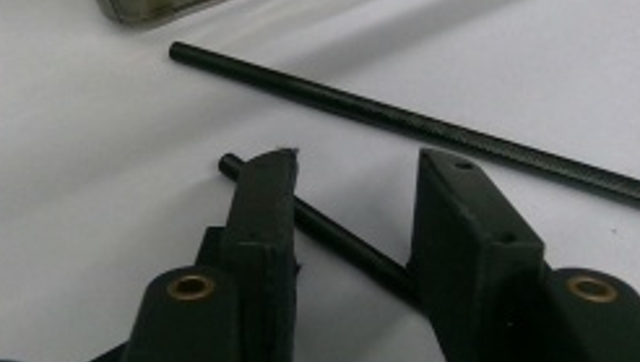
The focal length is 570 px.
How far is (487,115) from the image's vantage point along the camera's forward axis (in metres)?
0.126

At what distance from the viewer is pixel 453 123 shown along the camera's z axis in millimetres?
125

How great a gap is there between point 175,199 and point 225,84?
0.094 ft

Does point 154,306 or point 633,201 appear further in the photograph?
point 633,201

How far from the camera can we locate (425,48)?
0.433ft

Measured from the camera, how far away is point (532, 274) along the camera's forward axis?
7.2cm

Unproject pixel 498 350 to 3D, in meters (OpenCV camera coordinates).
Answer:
(0.023, 0.022, 0.074)

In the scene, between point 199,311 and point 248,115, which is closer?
point 199,311

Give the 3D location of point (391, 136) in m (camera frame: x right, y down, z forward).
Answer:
(0.015, -0.010, 0.123)

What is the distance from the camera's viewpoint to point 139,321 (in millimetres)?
62

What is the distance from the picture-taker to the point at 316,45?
5.18 inches

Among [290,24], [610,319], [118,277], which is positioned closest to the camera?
[610,319]

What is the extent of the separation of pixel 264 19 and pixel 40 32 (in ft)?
0.175

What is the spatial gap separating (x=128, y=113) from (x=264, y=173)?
50 mm

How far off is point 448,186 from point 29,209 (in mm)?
86

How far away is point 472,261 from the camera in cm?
7.4

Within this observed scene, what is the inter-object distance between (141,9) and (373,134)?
0.058 m

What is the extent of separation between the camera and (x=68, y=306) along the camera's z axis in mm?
110

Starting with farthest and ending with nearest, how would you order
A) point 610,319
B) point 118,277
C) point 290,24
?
point 290,24
point 118,277
point 610,319

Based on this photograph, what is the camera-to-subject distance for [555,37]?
0.437 feet

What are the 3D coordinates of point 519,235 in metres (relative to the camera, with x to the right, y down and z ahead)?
(0.025, 0.007, 0.073)

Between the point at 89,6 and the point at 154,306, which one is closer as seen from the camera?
the point at 154,306

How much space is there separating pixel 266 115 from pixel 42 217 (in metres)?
0.052
